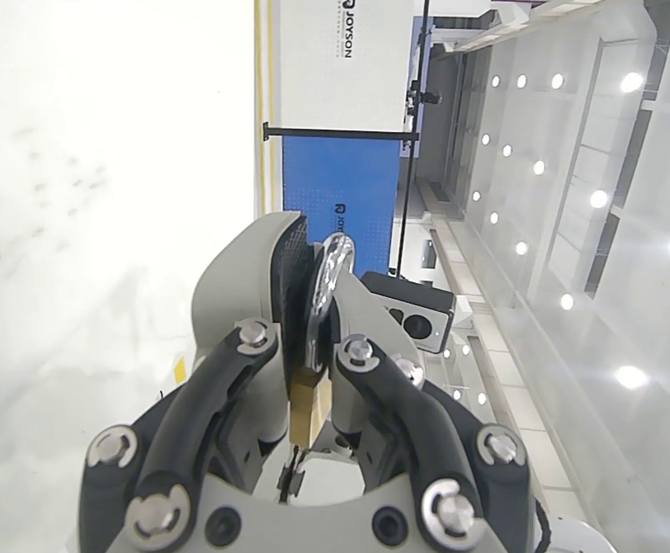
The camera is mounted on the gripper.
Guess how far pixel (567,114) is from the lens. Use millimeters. 8581 mm.
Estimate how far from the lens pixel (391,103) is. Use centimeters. 296.7 cm.
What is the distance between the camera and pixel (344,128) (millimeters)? 3088 mm.
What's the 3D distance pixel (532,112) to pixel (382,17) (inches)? 336.5 in.
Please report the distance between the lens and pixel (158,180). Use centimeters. 33.6 cm.
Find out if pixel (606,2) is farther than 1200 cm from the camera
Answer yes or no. No.
